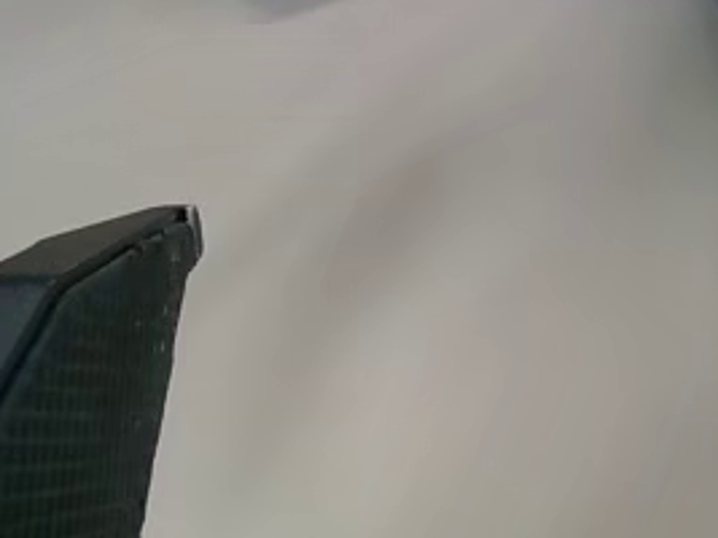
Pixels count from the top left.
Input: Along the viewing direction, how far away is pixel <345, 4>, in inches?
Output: 10.3 inches
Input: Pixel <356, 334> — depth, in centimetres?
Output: 19.8 centimetres
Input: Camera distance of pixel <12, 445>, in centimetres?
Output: 6.9 centimetres
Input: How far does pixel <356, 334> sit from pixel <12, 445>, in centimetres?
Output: 13.1 centimetres
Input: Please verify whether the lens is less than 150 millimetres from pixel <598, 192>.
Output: no
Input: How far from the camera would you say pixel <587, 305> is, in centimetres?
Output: 20.3 centimetres
